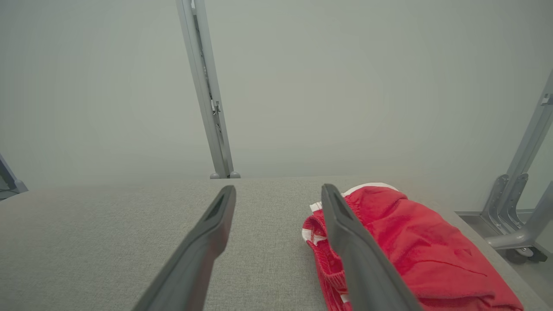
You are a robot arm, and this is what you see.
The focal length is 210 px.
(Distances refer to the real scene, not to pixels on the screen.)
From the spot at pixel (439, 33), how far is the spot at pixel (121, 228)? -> Approximately 84.3 cm.
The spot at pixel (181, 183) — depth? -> Approximately 50.5 cm.
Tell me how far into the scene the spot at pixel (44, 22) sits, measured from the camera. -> Approximately 60.9 cm.
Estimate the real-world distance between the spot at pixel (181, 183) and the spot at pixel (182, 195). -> Approximately 7.2 cm.
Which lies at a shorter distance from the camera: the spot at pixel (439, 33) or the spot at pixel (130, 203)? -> The spot at pixel (130, 203).
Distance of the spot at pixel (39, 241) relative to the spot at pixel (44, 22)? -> Approximately 72.0 cm.
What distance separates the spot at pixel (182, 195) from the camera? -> Approximately 44.3 cm.
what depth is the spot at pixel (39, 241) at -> Approximately 33.3 cm.
